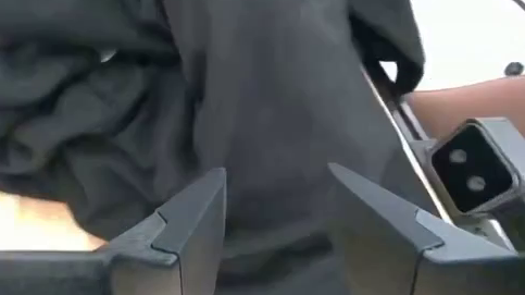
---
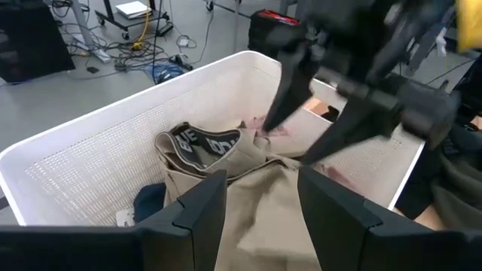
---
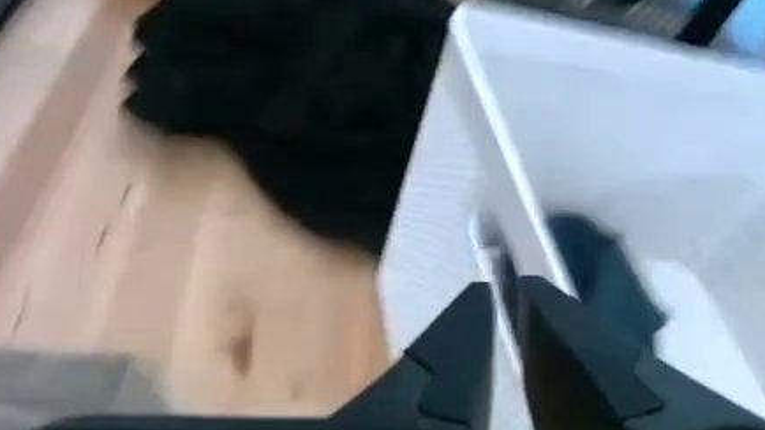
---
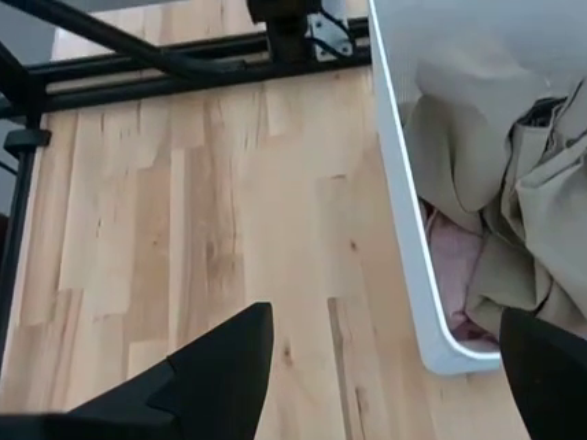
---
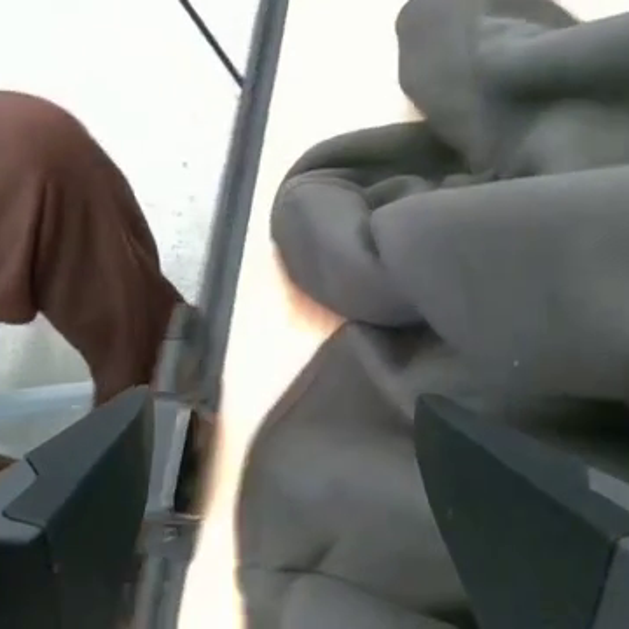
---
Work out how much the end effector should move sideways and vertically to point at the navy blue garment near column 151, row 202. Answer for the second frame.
14.6 centimetres left, 15.7 centimetres down.
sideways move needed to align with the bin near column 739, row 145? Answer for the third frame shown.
21.6 centimetres right.
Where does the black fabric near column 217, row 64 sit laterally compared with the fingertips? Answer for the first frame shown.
2.3 centimetres left.
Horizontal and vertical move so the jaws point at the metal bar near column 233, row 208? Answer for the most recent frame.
1.2 centimetres left, 0.6 centimetres up.
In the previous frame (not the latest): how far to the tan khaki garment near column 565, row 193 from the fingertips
Around 29.0 centimetres.
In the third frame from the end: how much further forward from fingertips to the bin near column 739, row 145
Around 35.9 centimetres.
